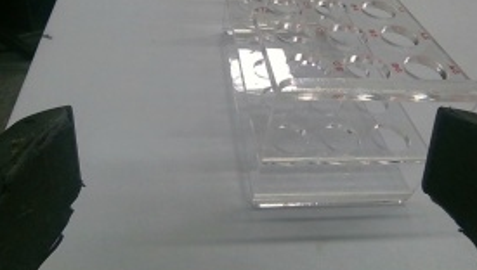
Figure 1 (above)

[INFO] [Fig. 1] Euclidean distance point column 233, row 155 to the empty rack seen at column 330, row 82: 8 cm
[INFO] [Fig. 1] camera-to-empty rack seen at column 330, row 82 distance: 14 cm
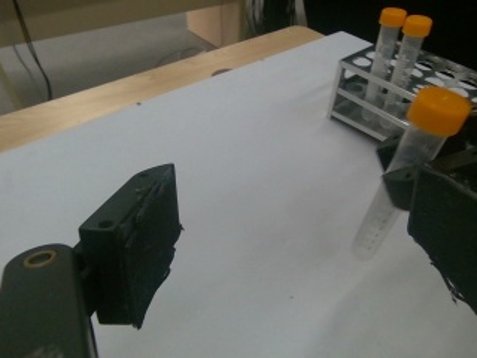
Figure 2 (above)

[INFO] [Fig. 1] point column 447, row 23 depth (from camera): 33 cm
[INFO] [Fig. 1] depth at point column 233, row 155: 20 cm
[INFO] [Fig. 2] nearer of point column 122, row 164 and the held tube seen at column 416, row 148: The held tube seen at column 416, row 148
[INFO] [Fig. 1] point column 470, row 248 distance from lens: 18 cm
